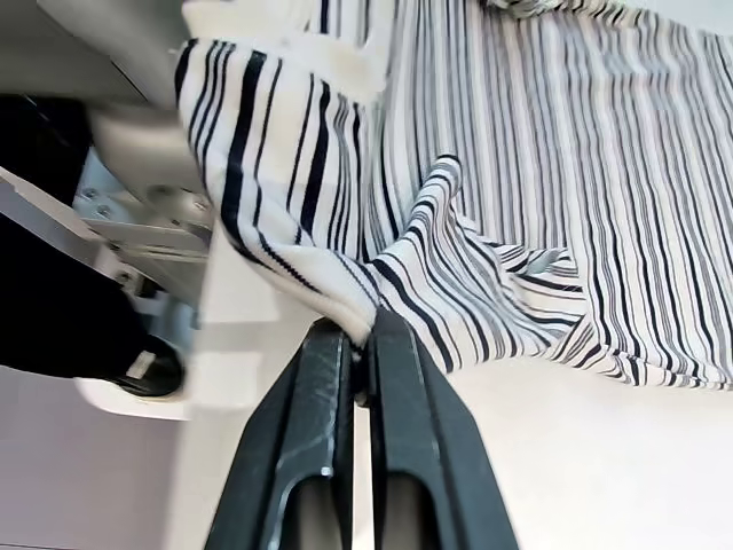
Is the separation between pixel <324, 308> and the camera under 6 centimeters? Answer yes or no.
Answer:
No
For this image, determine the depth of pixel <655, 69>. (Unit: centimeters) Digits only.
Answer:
27.3
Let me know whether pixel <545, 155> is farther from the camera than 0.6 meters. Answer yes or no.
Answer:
No
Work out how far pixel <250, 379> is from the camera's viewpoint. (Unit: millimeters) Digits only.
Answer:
178
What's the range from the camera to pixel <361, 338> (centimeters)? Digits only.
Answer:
7.8
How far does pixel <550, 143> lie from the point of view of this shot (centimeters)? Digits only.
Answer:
23.3
